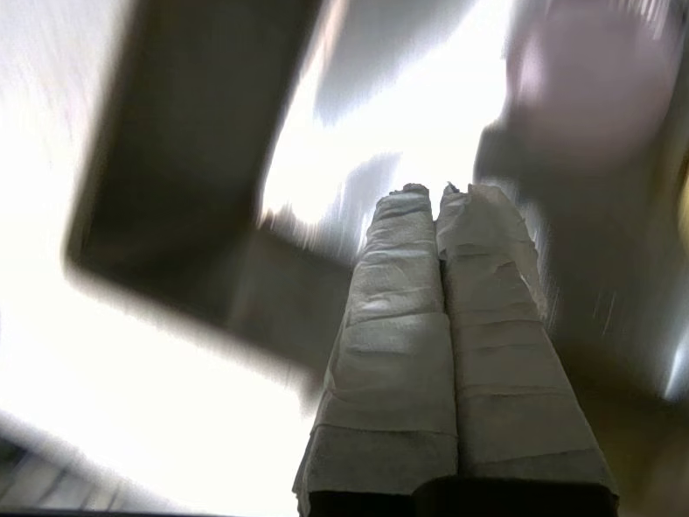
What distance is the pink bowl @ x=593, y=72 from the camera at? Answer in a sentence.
The estimated depth of the pink bowl @ x=593, y=72 from the camera is 43 cm.
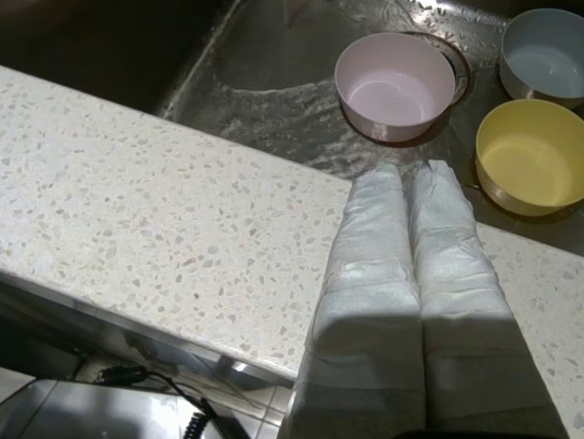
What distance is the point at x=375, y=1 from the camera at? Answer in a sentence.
The estimated depth of the point at x=375, y=1 from the camera is 63 cm.
